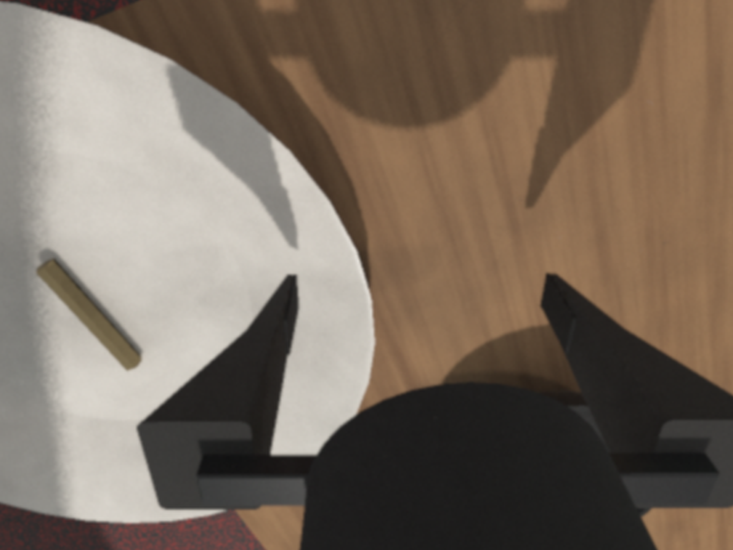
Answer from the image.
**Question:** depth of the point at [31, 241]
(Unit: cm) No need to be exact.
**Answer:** About 20 cm.

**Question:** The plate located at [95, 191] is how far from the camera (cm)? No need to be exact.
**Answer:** About 19 cm.

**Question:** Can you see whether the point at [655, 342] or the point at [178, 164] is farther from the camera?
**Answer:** The point at [655, 342].

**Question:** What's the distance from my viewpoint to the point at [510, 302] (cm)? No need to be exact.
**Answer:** About 23 cm.

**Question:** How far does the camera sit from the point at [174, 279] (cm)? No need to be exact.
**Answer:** About 21 cm.

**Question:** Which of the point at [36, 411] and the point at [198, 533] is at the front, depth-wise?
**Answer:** The point at [36, 411].

